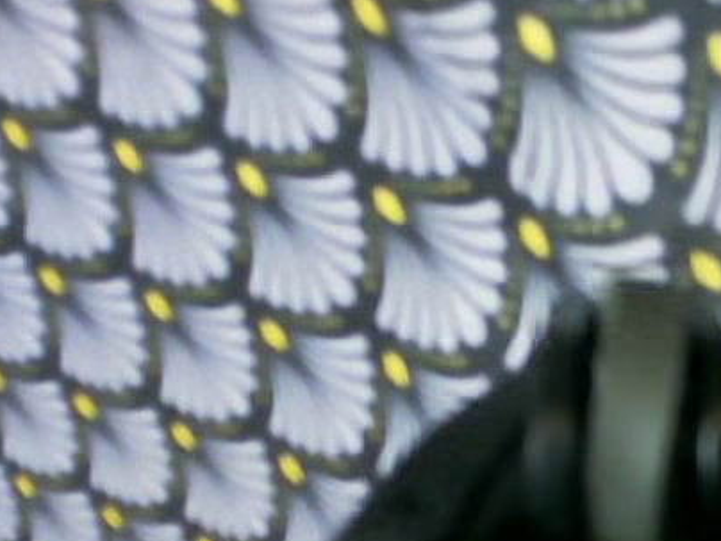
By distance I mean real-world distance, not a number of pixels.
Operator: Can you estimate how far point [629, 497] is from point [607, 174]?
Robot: 0.05 metres.
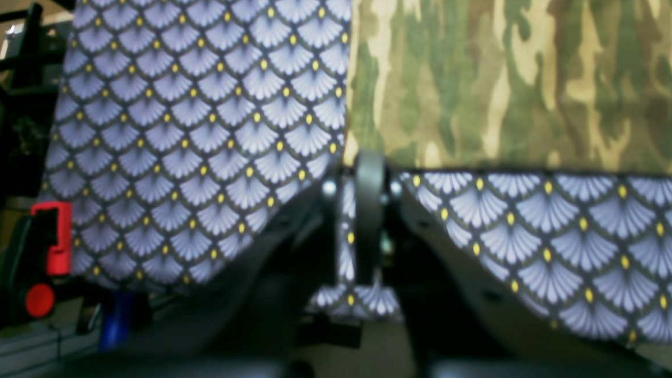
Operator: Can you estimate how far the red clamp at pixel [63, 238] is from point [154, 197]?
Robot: 0.08 metres.
